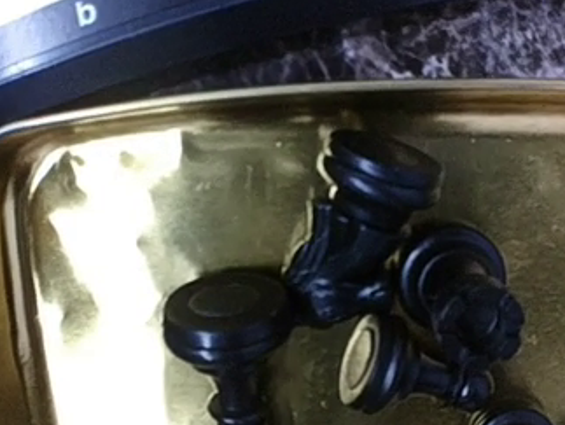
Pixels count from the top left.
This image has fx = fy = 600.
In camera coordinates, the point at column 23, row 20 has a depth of 7.8 centimeters.
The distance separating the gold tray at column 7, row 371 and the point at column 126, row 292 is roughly 2.7 centimeters.
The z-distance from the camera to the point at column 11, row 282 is 9.7 centimeters.
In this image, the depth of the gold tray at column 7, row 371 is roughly 9.7 centimeters.
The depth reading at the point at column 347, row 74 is 9.2 centimeters.
